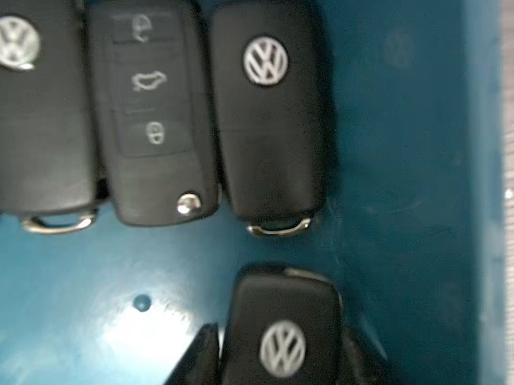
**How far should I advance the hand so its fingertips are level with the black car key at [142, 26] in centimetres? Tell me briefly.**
The black car key at [142, 26] is 1.8 cm ahead.

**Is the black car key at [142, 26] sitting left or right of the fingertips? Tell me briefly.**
Left!

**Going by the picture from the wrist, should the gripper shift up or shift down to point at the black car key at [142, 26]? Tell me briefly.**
Should be up.

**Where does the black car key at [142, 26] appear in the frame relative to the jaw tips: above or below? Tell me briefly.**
In the frame, the black car key at [142, 26] is above the jaw tips.

